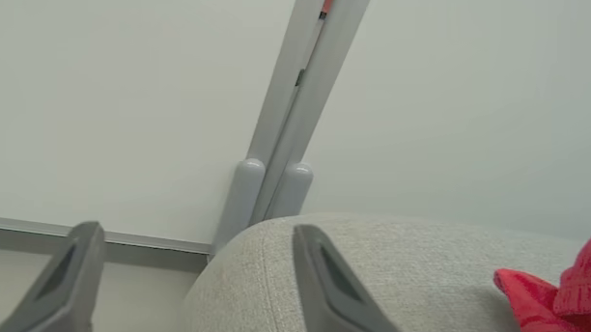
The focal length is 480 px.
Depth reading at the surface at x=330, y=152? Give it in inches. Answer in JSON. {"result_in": 26.2}
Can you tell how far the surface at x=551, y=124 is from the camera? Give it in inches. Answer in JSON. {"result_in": 28.2}
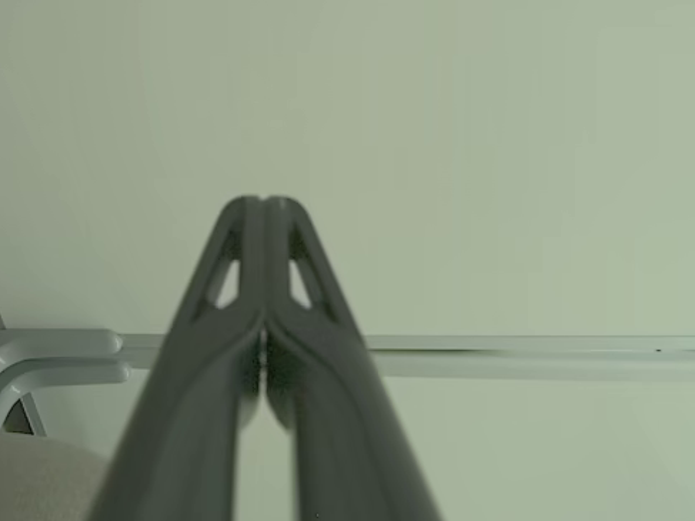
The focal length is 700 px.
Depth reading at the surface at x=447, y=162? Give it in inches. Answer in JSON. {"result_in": 29.3}
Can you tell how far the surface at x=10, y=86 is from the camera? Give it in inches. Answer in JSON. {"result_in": 26.1}
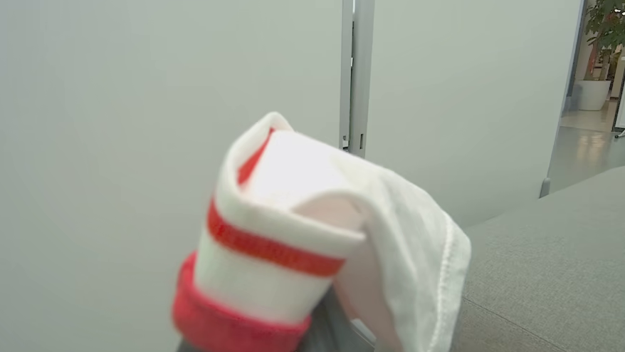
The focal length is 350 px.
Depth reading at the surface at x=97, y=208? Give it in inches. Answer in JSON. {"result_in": 19.7}
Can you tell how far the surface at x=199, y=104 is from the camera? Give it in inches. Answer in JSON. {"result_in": 22.3}
